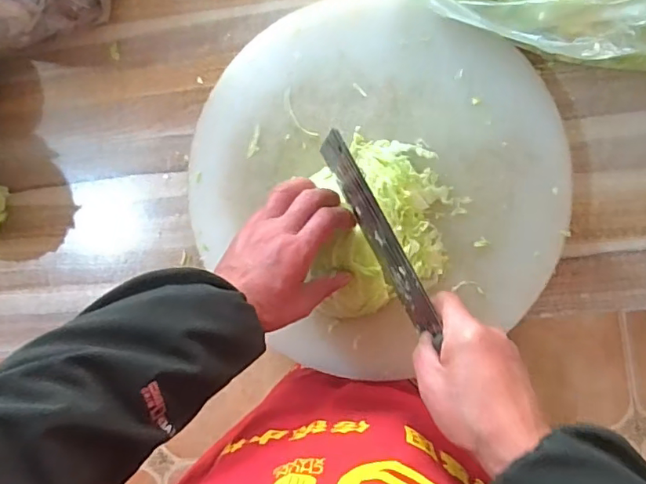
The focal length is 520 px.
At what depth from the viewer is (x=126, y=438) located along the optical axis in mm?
348

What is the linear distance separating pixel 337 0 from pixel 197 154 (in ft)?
0.762

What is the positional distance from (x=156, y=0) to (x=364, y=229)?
398mm

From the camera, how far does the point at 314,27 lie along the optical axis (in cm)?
55.2

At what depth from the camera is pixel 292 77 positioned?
0.569m

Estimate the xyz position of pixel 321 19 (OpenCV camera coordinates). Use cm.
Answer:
(0.0, -24.1, 55.1)

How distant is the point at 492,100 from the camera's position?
0.519m

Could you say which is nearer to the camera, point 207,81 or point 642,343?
point 207,81

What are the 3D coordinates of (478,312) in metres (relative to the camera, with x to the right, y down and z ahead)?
(0.162, 0.071, 0.536)

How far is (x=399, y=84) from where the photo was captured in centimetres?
54.5

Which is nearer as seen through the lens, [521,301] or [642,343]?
[521,301]

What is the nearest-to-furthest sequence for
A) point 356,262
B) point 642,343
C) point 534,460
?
point 534,460
point 356,262
point 642,343

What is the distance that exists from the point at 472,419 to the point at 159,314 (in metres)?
0.229

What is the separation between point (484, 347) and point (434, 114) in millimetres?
271

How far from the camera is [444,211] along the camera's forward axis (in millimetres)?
539

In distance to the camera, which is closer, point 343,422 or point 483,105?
point 343,422

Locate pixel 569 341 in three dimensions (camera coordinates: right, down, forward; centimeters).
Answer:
(59.2, 23.6, 122.4)

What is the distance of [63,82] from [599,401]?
1.275 metres

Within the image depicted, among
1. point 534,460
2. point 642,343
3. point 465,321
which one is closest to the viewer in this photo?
point 534,460

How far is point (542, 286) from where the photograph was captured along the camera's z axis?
530 millimetres

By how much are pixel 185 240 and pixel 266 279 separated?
23.6cm

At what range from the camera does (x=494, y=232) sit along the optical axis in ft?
1.759

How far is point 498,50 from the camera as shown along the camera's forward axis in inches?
20.26
